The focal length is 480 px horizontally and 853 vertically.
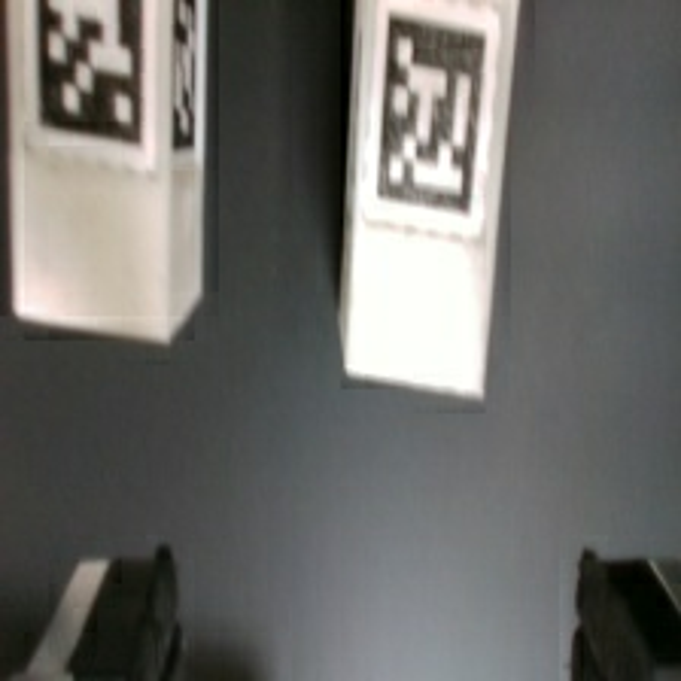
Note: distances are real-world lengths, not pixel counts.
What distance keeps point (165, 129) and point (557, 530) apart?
0.123 metres

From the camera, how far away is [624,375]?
0.139 m

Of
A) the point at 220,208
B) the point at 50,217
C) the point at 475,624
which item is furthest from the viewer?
the point at 475,624

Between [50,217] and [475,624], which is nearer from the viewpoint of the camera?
[50,217]

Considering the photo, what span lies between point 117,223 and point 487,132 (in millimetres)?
75

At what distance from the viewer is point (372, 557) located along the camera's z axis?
0.141 metres

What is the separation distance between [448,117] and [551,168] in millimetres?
48

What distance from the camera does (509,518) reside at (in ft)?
0.466

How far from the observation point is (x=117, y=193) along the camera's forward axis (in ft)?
0.310

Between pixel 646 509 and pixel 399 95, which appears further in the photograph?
pixel 646 509

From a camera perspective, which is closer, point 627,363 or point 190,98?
point 190,98

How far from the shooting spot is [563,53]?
0.413 feet

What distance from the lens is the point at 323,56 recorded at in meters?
0.122

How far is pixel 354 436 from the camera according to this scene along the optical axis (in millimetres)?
136

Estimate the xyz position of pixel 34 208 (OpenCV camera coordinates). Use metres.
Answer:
(-0.060, -0.014, 0.094)

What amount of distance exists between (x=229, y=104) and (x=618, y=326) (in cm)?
11.2

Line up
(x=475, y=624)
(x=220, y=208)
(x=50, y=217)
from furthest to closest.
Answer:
(x=475, y=624)
(x=220, y=208)
(x=50, y=217)

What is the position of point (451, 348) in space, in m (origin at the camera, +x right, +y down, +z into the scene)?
(0.023, 0.002, 0.103)

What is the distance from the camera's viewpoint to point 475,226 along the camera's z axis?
0.327 feet

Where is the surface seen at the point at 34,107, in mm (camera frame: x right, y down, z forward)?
(-59, -24, 91)

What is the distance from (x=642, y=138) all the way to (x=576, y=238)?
0.074ft

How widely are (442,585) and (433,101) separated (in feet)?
0.276

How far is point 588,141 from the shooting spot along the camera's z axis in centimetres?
12.9
